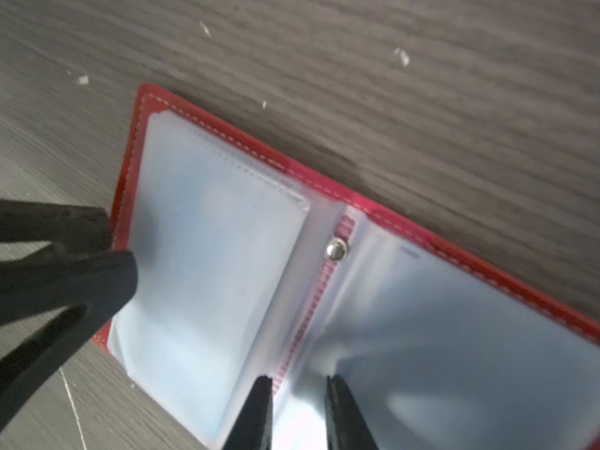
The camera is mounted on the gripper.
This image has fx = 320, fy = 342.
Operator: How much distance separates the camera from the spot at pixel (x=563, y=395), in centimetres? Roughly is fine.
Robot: It's about 7cm away.
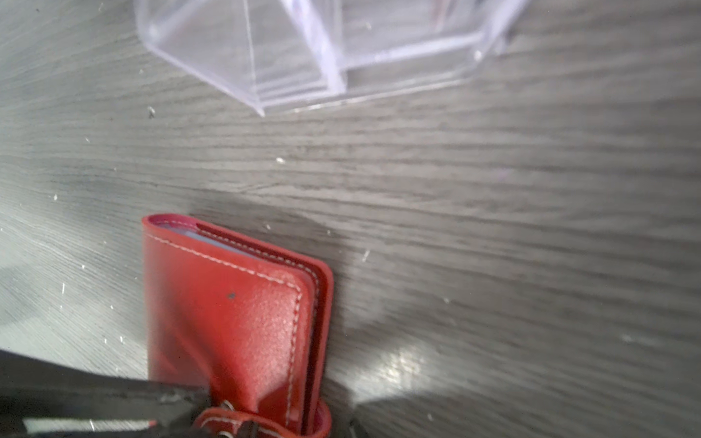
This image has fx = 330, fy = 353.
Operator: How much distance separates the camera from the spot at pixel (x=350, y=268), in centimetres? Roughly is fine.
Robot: It's about 9cm away.
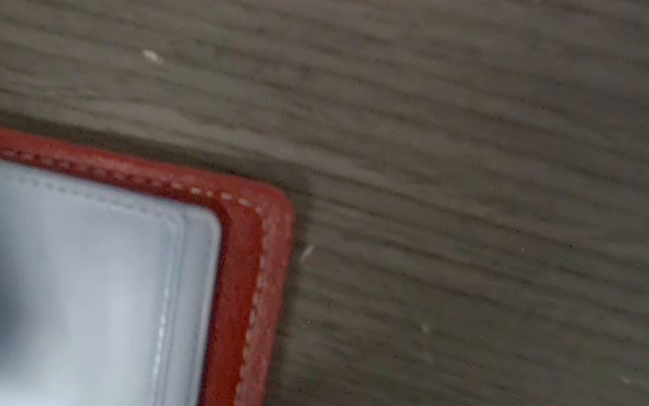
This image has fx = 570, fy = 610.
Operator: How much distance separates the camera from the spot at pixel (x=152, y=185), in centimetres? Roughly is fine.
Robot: It's about 8cm away.
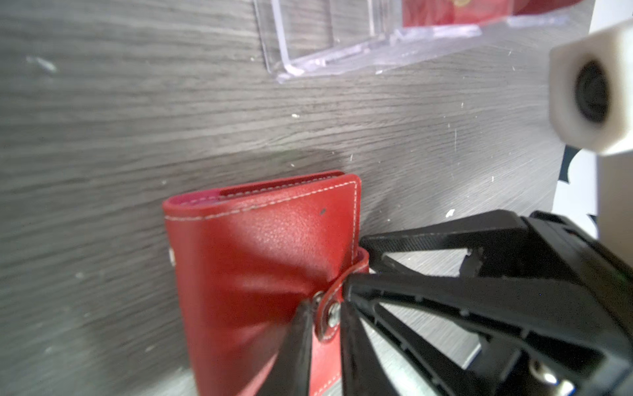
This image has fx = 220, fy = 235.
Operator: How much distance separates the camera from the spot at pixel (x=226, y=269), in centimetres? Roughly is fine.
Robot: It's about 7cm away.
